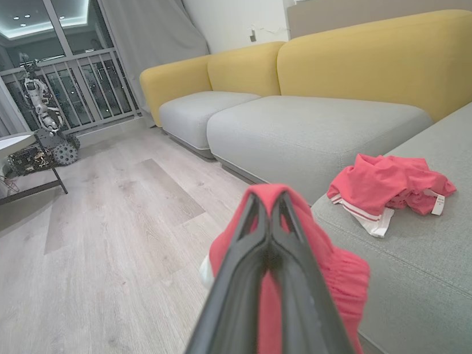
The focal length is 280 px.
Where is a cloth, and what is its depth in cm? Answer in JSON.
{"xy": [381, 185], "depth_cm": 47.9}
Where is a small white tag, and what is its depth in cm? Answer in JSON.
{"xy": [437, 209], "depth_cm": 49.5}
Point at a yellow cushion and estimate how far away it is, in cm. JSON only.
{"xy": [406, 61], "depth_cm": 116.4}
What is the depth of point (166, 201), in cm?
158.5
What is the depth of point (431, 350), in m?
0.434
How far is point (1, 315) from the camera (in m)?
0.984
